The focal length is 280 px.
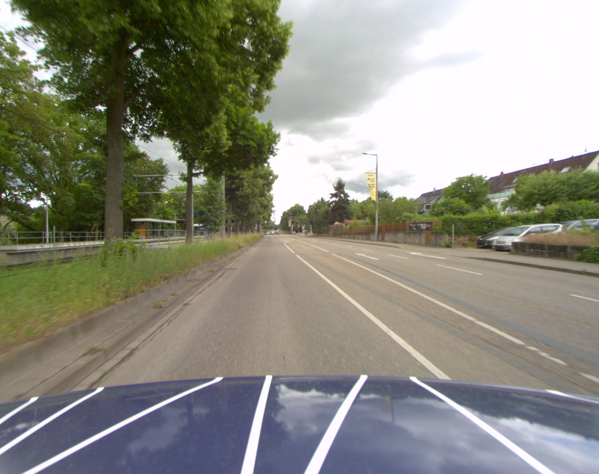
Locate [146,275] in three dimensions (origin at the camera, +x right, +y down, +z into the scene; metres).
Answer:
(-3.37, 0.83, 5.77)

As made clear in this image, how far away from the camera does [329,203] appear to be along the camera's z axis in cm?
6678

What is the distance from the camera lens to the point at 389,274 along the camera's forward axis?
1062 centimetres

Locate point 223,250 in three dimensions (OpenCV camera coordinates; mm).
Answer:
(-4395, 768, 15365)

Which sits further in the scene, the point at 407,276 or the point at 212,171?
the point at 212,171

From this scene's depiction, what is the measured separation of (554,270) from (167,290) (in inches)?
517

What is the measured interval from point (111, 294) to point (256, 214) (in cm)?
4638

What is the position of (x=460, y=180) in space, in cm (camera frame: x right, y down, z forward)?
(3077, -1098, 5883)

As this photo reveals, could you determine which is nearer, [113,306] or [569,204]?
[113,306]

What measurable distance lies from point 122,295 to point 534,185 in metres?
34.0

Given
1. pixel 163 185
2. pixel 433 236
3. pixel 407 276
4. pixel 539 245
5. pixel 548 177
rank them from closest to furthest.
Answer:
1. pixel 407 276
2. pixel 539 245
3. pixel 433 236
4. pixel 548 177
5. pixel 163 185

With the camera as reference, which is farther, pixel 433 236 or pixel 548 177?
pixel 548 177

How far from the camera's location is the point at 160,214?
56904mm

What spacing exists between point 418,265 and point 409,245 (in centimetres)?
1422

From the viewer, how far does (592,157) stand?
4846 centimetres

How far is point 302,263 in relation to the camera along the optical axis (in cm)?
1478

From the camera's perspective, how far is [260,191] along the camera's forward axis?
3152cm

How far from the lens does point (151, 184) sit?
3721 cm

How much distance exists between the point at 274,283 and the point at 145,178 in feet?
99.2

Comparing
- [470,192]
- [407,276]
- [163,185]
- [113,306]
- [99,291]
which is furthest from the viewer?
[470,192]

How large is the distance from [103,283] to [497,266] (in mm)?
14859

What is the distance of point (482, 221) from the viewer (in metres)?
23.7

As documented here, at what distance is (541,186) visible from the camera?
27.1m
